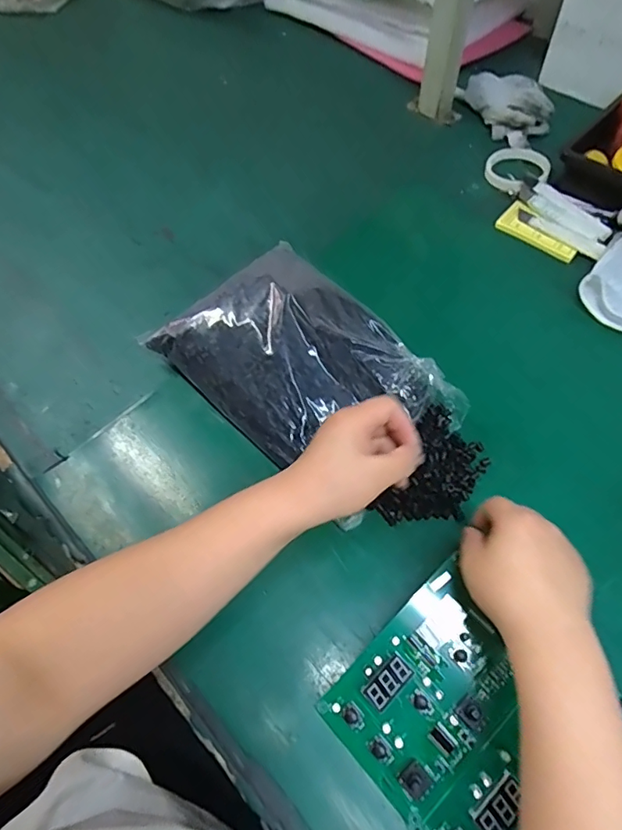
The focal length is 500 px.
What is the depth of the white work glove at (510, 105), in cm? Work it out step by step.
Edges: (480, 72), (537, 136)
True span: about 13.2 cm
Span in pixels = sqrt((537 - 480)^2 + (136 - 72)^2) = 86 px
Distance = focal length * true span / span in pixels = 500 * 13.2 / 86 = 76.7 cm
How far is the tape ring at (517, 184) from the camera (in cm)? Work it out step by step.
Edges: (483, 172), (550, 171)
True span: about 9.5 cm
Span in pixels = sqrt((550 - 483)^2 + (172 - 171)^2) = 67 px
Distance = focal length * true span / span in pixels = 500 * 9.5 / 67 = 70.9 cm
